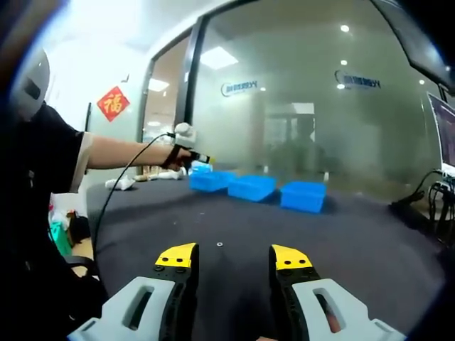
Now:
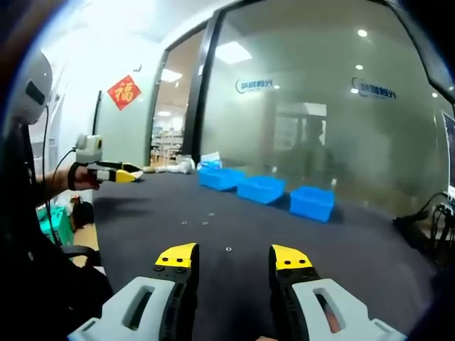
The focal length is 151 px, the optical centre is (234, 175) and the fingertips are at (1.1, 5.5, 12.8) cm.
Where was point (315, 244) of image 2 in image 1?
[309, 237]
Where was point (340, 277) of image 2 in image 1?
[338, 267]
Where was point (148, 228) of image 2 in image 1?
[142, 232]
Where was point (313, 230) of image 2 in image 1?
[306, 223]
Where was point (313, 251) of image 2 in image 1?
[308, 245]
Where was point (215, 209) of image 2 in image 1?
[207, 210]
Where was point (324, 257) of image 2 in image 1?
[319, 249]
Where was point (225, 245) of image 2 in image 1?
[216, 242]
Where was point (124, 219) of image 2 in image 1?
[118, 226]
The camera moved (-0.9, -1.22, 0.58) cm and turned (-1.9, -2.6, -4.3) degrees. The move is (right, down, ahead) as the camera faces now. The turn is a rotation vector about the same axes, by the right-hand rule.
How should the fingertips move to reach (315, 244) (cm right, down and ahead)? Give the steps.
In image 1: (309, 237)
Lens distortion: too large to triangulate
Depth by eye ≈ 23.3 cm
Right of the camera ≈ 15.2 cm
Down from the camera ≈ 13.0 cm
From the fingertips = (right, down, depth) - fingertips = (15.2, 13.0, 23.3) - (1.1, 5.5, 12.8) = (14.1, 7.5, 10.5) cm
If I closed now, would that point be between the fingertips? no
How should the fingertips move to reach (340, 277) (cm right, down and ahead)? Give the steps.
In image 1: (338, 267)
Lens distortion: too large to triangulate
Depth by eye ≈ 13.8 cm
Right of the camera ≈ 15.4 cm
Down from the camera ≈ 14.8 cm
From the fingertips = (right, down, depth) - fingertips = (15.4, 14.8, 13.8) - (1.1, 5.5, 12.8) = (14.3, 9.3, 1.0) cm
If I closed now, would that point be between the fingertips? no
